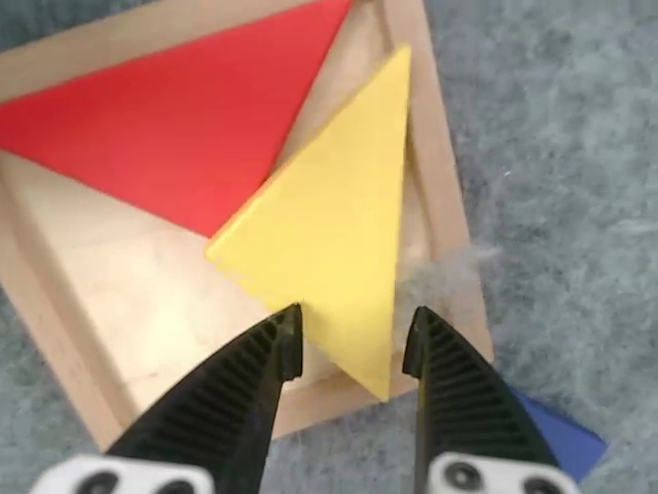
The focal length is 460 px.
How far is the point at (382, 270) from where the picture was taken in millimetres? 122 mm
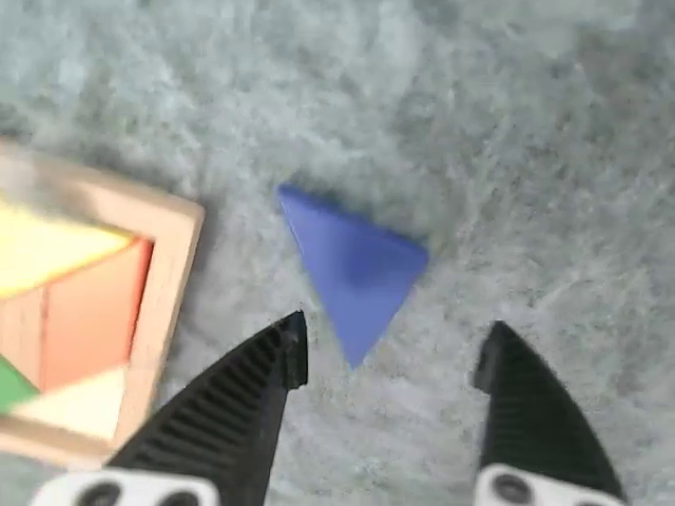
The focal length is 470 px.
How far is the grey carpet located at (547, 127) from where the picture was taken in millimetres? 123 mm
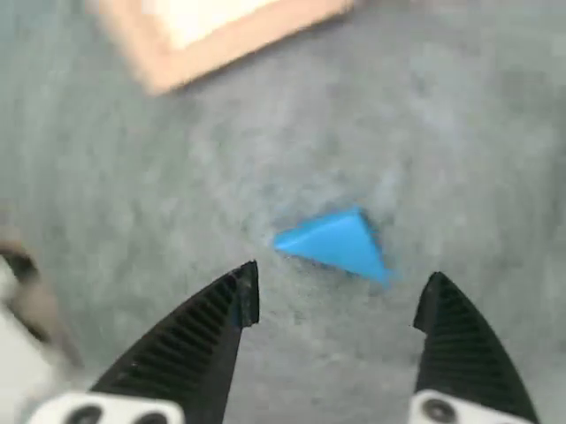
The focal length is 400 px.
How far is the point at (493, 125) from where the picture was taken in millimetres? 129 mm
